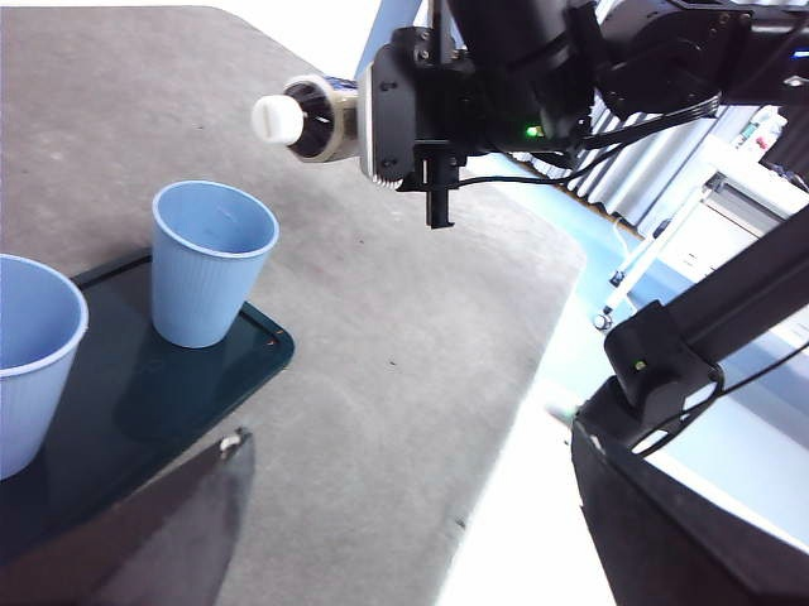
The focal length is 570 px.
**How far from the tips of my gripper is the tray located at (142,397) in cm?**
33.7 centimetres

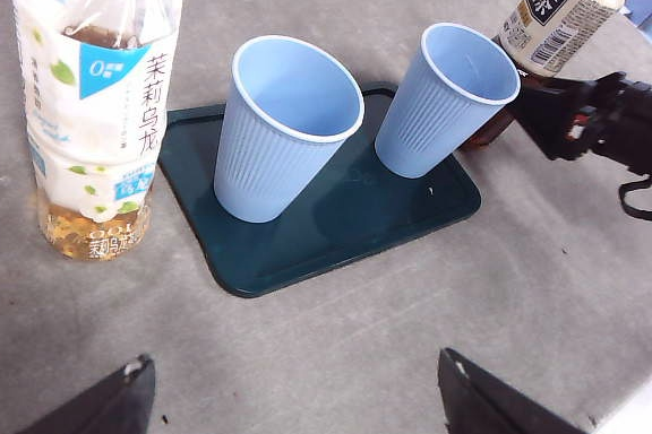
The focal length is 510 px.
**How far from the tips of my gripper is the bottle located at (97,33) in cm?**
14.8 centimetres

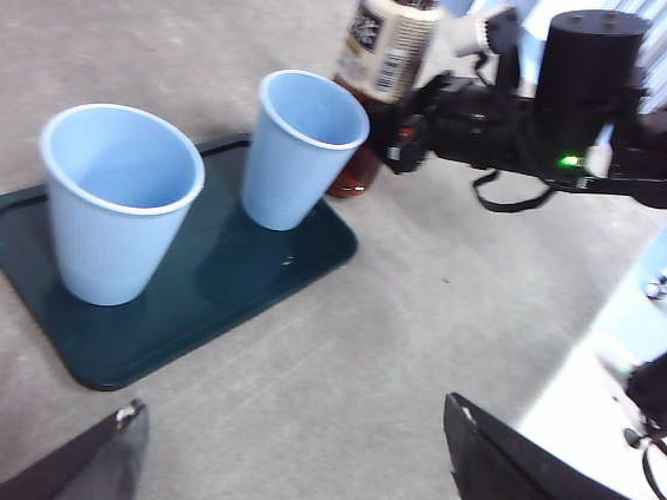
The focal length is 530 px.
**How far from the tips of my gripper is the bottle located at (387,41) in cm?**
36.2 centimetres

